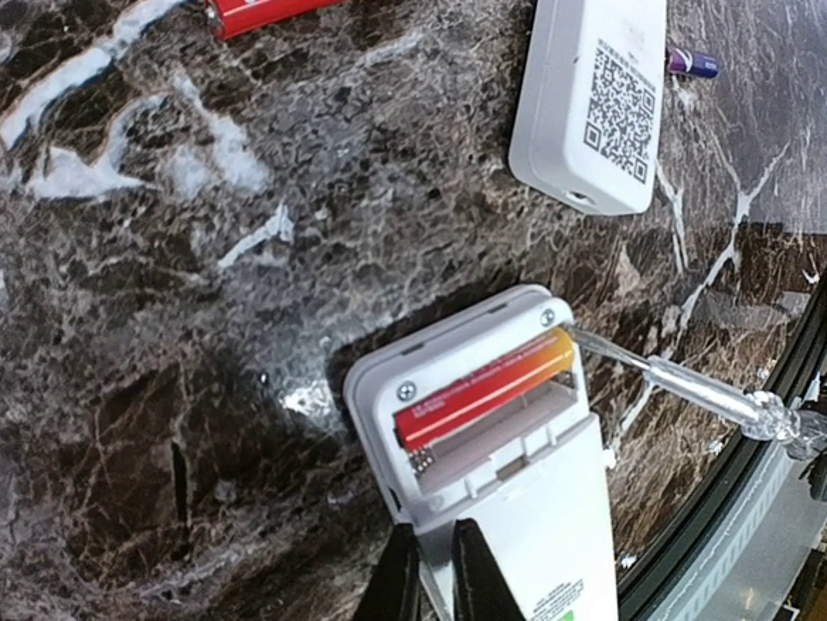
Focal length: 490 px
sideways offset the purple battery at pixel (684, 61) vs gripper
8.7 centimeters right

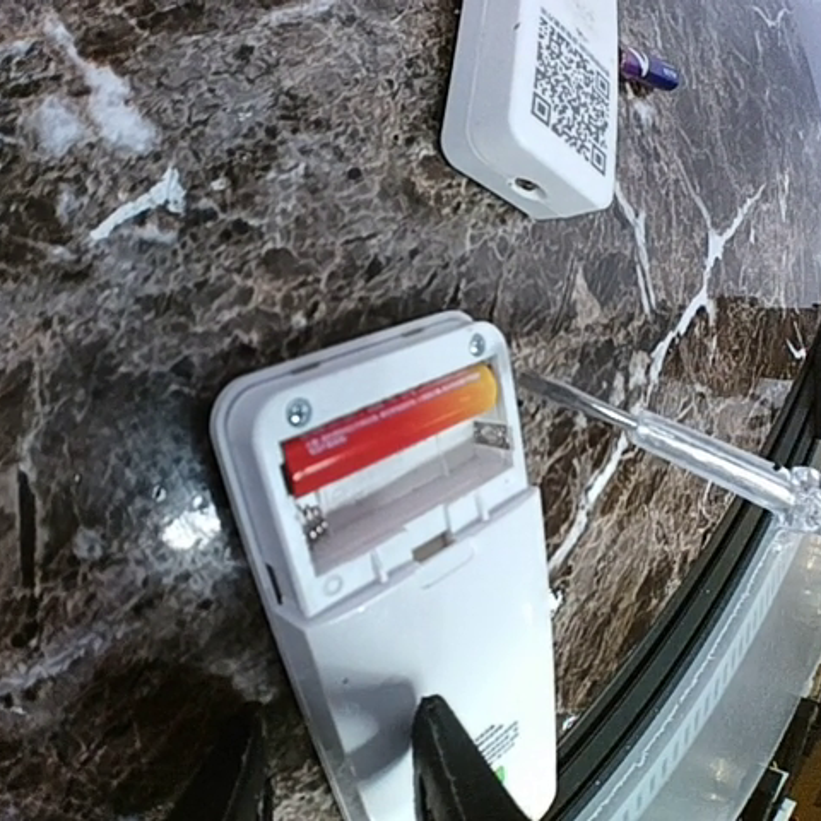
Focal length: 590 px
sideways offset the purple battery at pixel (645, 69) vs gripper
9.2 centimeters right

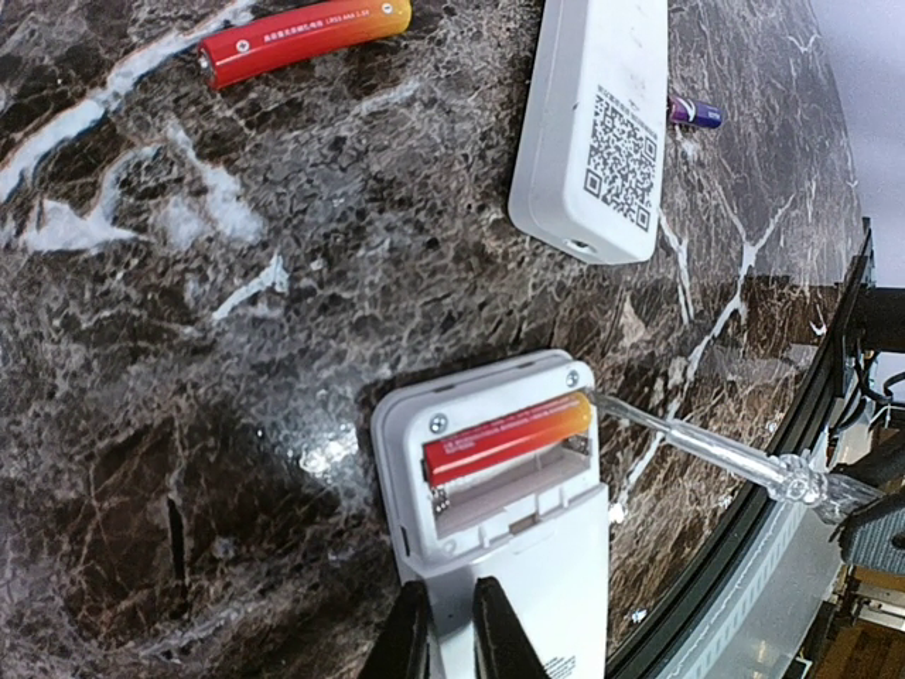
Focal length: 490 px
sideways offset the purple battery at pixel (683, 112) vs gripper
8.1 centimeters right

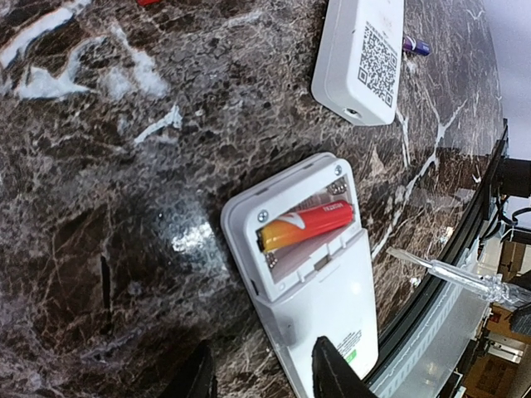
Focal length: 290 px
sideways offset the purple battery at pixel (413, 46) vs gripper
9.0 centimeters right

